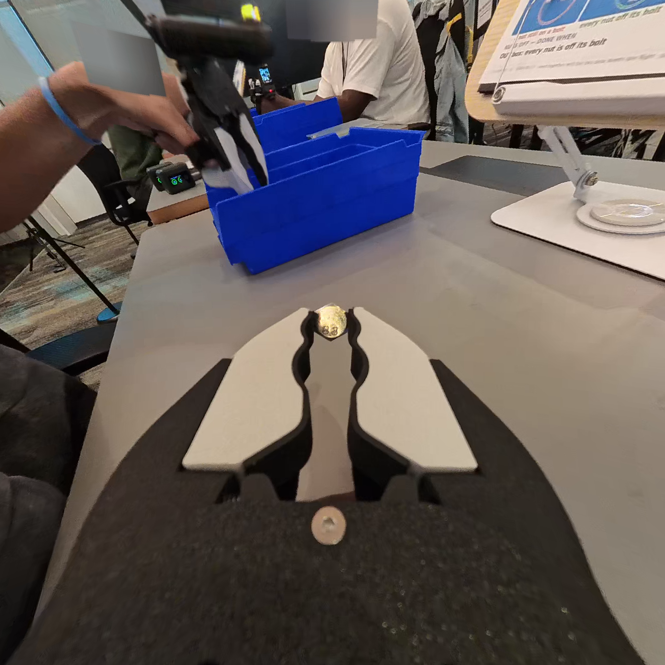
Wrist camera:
Q1. The point at (496, 103) closer than the point at (67, 201)? (yes/no)
A1. yes

Q2. How big is the depth gap between the point at (423, 66) and the point at (426, 189)? Answer in m. Roughly is fine.
A2. approximately 0.64 m

Q3. From the camera, how far is the point at (359, 365)? Answer in m. Roughly is fine.
A3. approximately 0.10 m

Q4. Who's farther from the camera here, the point at (618, 549) or the point at (288, 277)?
A4. the point at (288, 277)

Q5. Estimate how far the point at (359, 365) lies from the point at (288, 277) in the physical scene. Answer in m. Roughly is fine.
A5. approximately 0.28 m

Q6. The point at (426, 189) and the point at (496, 103): distance? Answer in m. Roughly is fine.
A6. approximately 0.23 m

Q7. Give the 3D distance separating the point at (618, 549) and the point at (67, 201). Answer in m. Roughly is fine.
A7. approximately 5.73 m

